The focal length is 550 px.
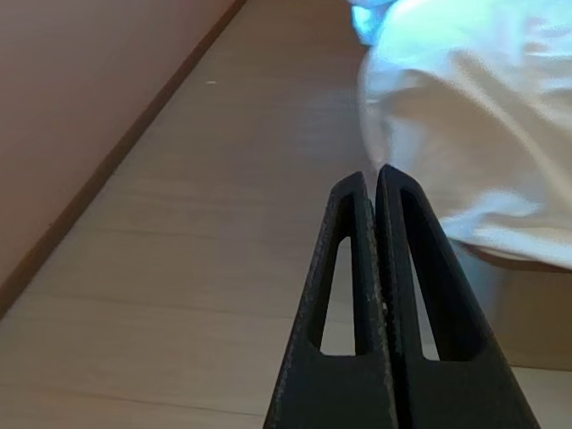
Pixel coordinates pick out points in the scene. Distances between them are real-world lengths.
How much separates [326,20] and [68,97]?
114.4 centimetres

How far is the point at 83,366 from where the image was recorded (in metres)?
0.943

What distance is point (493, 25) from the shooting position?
1.818 feet

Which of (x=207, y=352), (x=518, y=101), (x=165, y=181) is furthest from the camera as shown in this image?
(x=165, y=181)

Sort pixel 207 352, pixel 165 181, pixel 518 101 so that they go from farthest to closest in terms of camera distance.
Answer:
pixel 165 181 → pixel 207 352 → pixel 518 101

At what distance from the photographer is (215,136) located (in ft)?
4.770

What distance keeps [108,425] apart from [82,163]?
2.044ft

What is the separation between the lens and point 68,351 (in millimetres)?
968

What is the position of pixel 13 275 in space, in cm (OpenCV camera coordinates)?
(-50.4, 11.4, 106.0)

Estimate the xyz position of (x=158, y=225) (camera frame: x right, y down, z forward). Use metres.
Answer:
(-0.268, 0.023, 1.197)

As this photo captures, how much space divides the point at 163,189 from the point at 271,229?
295 millimetres

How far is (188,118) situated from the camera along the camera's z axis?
1.537 metres

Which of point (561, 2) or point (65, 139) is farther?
point (65, 139)

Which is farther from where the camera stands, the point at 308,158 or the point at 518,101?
the point at 308,158

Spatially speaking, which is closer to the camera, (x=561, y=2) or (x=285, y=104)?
(x=561, y=2)

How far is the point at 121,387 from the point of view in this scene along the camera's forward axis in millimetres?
908

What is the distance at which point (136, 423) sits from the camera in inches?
33.97

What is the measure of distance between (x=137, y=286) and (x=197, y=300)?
5.00 inches

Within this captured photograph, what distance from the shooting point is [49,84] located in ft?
3.733

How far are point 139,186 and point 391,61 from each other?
86.0cm

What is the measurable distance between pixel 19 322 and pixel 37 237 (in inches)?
7.22

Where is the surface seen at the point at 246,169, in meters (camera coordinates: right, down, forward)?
(-0.090, -0.107, 1.334)

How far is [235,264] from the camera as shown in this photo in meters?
1.093
